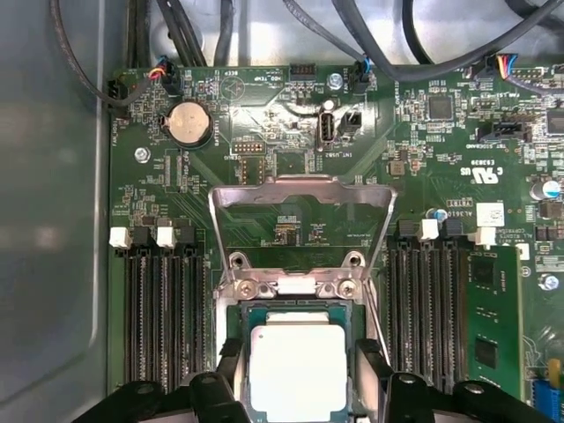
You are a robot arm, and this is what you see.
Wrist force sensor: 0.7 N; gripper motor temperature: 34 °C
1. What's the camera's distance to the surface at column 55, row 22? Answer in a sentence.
It's about 13.1 cm away.
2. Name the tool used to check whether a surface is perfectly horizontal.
A spirit level
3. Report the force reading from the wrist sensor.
The wrist force sensor reads 0.7 N.
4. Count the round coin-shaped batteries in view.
One
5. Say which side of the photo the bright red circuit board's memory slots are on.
The board is green, not red; its slots are on both sides.
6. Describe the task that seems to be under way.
A gripper seems to be placing a processor into its socket or removing it.
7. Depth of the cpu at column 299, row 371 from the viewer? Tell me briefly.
Approximately 15.4 cm.
